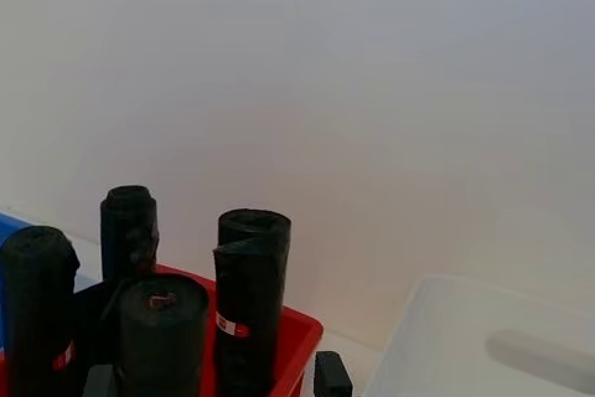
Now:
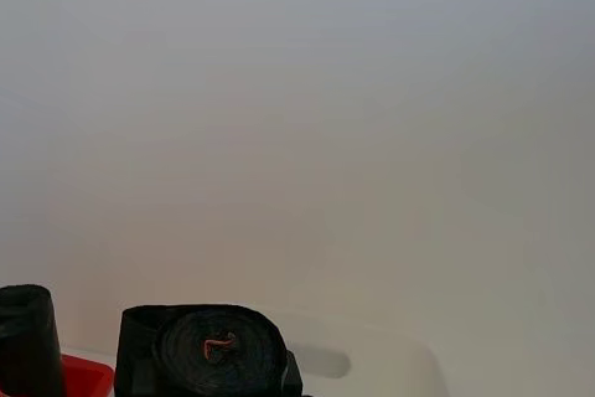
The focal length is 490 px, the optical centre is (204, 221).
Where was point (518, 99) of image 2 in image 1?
out of view
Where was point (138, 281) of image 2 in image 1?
[347, 245]
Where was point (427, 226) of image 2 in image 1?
out of view
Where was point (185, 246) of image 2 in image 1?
[412, 214]
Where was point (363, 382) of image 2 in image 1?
out of view
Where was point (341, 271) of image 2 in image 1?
out of view
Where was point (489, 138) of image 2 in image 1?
out of view
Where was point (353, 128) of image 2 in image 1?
out of view
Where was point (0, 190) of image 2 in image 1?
[223, 132]
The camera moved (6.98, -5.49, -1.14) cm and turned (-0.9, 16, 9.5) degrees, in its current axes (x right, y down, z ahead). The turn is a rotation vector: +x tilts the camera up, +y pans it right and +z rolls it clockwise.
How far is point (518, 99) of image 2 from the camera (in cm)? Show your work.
Match in image 1: out of view, so can't triangulate
Estimated depth ≈ 34.4 cm
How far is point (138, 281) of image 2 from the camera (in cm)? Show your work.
Match in image 1: (347, 245)
Lens distortion: small
With the camera's turn undone = (347, 245) rotated by (0.9, -16, -9.5) degrees = (208, 225)
Parallax in x = 208 - 138 = 70 px
Pixels from centre = 208 - 204 = 4 px
Depth = (focal length · move right - pixels from centre · move ahead) / parallax = (490 · 6.98 - 4 · (-1.14)) / 70 = (3420.2 - (-4.56)) / 70 = 3424.76 / 70 = 48.9 cm
